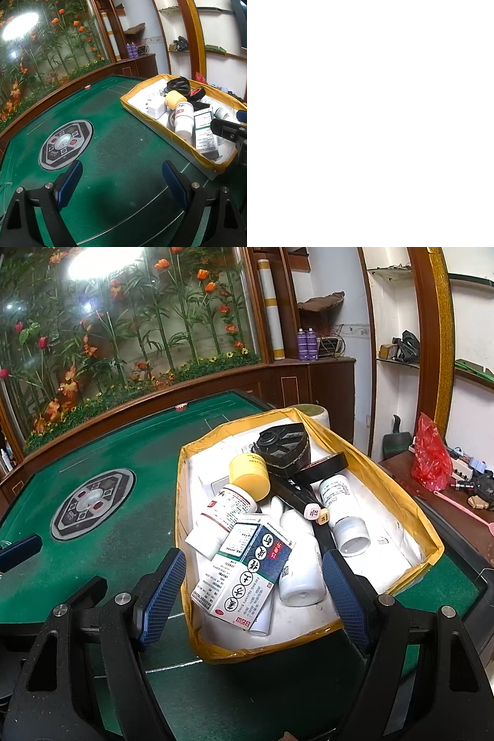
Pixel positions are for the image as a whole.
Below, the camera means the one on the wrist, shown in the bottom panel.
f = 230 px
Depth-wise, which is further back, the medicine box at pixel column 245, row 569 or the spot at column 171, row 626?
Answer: the spot at column 171, row 626
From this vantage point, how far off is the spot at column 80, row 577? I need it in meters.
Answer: 0.214 meters
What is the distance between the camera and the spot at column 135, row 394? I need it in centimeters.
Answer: 123.5 centimeters
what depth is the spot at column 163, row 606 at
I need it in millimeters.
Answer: 79 millimeters
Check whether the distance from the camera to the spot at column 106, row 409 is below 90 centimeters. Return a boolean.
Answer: false
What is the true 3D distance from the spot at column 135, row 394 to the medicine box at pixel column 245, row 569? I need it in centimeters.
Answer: 144.6 centimeters
